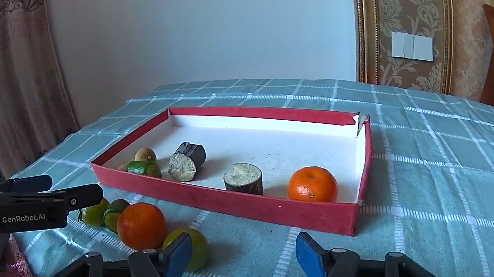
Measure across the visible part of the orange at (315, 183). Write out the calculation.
True span: about 4.3 cm
Edge pixels: (288, 183), (337, 184)
Span in pixels = sqrt((337 - 288)^2 + (184 - 183)^2) = 49 px
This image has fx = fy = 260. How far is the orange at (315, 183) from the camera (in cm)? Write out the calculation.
Distance = focal length * true span / span in pixels = 260 * 4.3 / 49 = 22.8 cm
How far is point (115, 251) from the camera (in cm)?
21.6
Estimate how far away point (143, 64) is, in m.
0.91
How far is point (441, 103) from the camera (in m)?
0.45
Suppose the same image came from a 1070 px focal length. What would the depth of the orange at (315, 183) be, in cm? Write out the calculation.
Distance = focal length * true span / span in pixels = 1070 * 4.3 / 49 = 93.9 cm
